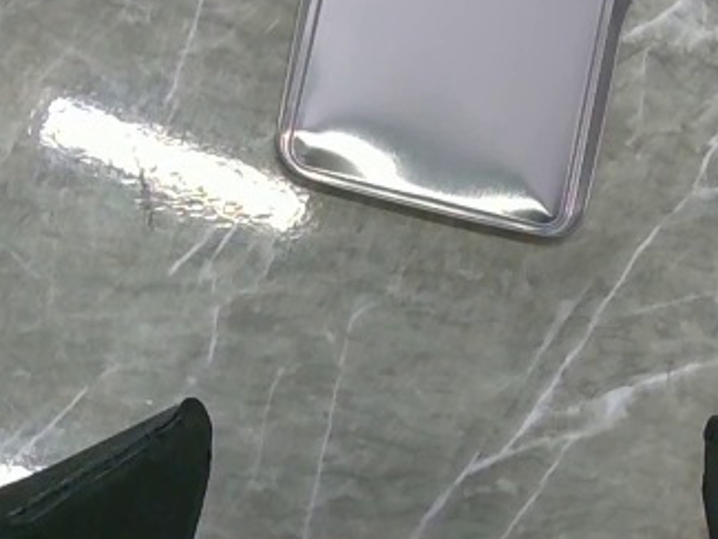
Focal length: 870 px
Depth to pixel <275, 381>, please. I'd estimate 32.1cm.
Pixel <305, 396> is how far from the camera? About 32.3cm from the camera.
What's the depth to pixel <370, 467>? 32.5cm, roughly.
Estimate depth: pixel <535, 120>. Maybe 33.6cm.
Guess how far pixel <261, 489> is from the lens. 32.0cm.
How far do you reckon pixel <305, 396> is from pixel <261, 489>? 3.7cm
